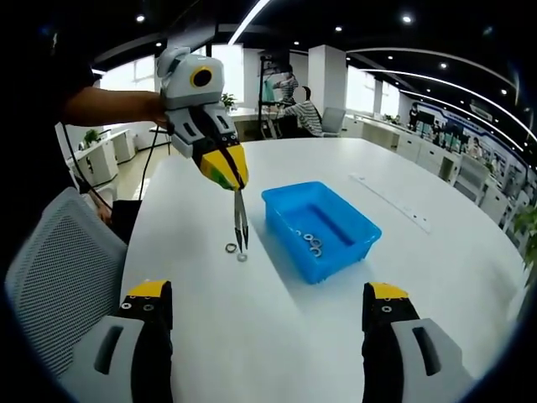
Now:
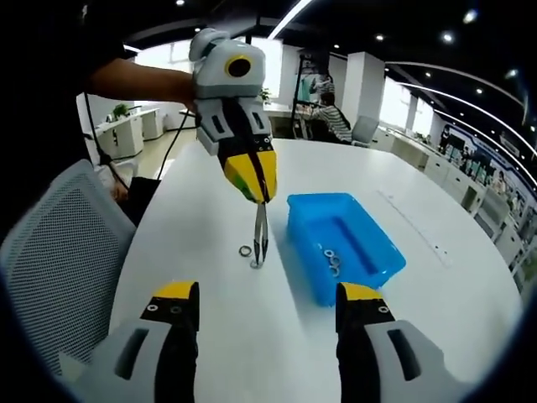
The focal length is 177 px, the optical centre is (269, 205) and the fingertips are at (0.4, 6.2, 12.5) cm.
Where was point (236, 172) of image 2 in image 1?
[212, 165]
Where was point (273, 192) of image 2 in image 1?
[246, 179]
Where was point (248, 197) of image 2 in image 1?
[225, 187]
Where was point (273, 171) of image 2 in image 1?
[244, 162]
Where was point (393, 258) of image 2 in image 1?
[370, 231]
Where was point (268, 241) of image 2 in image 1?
[248, 229]
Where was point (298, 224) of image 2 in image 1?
[275, 216]
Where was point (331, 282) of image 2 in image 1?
[313, 262]
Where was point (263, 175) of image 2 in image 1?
[236, 166]
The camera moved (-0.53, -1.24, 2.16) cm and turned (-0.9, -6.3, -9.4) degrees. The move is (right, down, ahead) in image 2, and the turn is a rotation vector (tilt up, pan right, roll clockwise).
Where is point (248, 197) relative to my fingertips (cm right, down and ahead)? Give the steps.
In image 1: (225, 187)
Lens distortion: too large to triangulate
Depth ≈ 16.0 cm
Right of the camera = (x − centre x) × depth ÷ focal length = (248 − 269) × 16.0 ÷ 177 = -1.9 cm
Down from the camera = (y − centre y) × depth ÷ focal length = (197 − 205) × 16.0 ÷ 177 = -0.7 cm
Offset = (right, down, depth) − fingertips = (-1.9, -0.7, 16.0) − (0.4, 6.2, 12.5) = (-2.3, -6.9, 3.5) cm
Between the fingers? no
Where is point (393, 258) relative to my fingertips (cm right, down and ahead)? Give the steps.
In image 1: (370, 231)
Lens distortion: too large to triangulate
Depth ≈ 18.9 cm
Right of the camera ≈ 16.8 cm
Down from the camera ≈ 7.1 cm
Offset = (right, down, depth) − fingertips = (16.8, 7.1, 18.9) − (0.4, 6.2, 12.5) = (16.4, 0.9, 6.4) cm
Between the fingers? no
